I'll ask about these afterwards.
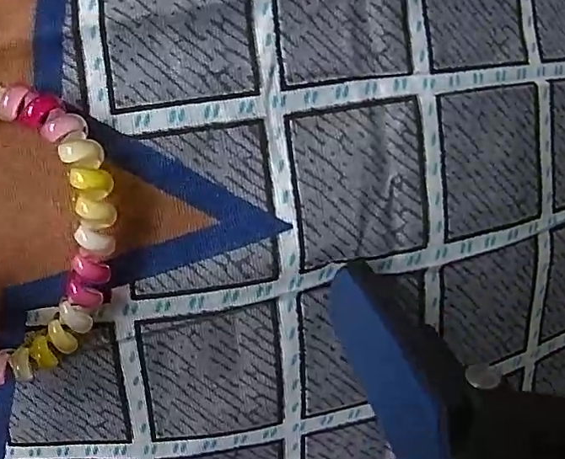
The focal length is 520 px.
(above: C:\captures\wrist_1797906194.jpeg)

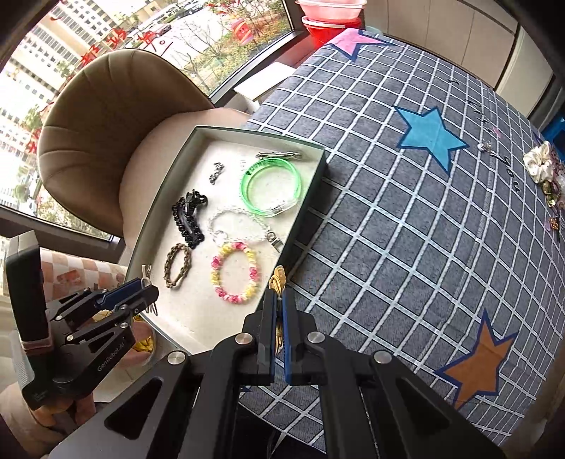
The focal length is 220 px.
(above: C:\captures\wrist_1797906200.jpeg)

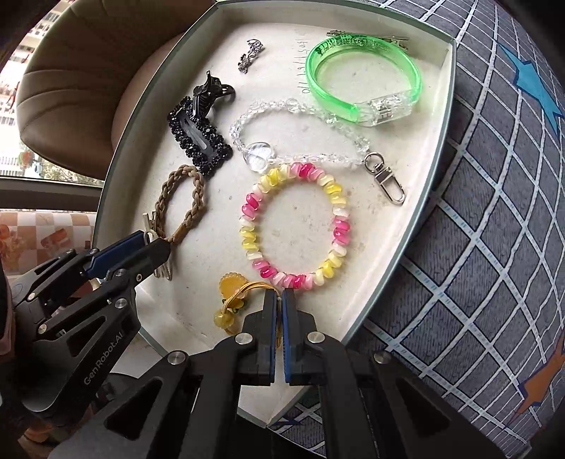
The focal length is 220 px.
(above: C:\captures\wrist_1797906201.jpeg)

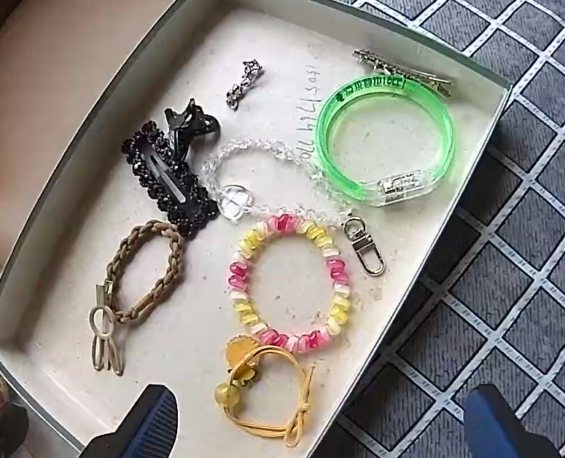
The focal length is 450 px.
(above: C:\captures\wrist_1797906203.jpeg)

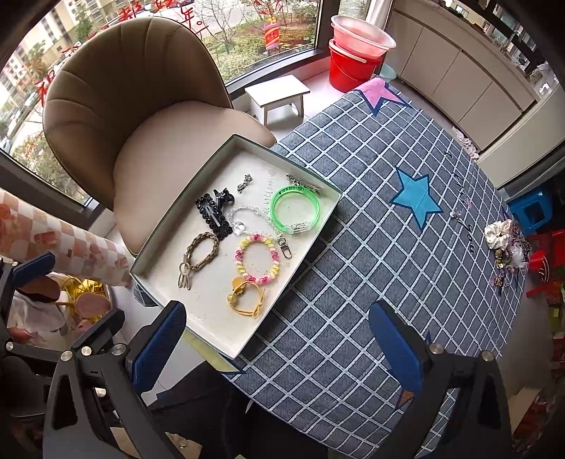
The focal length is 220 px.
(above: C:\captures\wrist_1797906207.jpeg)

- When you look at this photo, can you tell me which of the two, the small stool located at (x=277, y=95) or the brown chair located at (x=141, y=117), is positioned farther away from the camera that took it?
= small stool
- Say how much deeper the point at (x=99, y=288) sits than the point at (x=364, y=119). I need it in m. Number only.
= 0.408
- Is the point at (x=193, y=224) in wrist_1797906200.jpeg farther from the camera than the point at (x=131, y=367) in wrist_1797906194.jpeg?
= yes
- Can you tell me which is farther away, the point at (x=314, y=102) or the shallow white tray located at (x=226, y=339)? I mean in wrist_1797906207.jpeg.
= point at (x=314, y=102)
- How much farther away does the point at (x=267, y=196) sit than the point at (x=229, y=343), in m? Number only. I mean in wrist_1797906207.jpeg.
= 0.050
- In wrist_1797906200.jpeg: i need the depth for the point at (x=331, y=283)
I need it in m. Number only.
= 0.235
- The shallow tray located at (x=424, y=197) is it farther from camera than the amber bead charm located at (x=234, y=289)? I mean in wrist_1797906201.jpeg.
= no
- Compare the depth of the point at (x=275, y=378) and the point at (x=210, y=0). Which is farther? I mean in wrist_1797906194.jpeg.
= point at (x=275, y=378)
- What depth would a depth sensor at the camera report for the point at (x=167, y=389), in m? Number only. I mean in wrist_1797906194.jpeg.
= 0.196
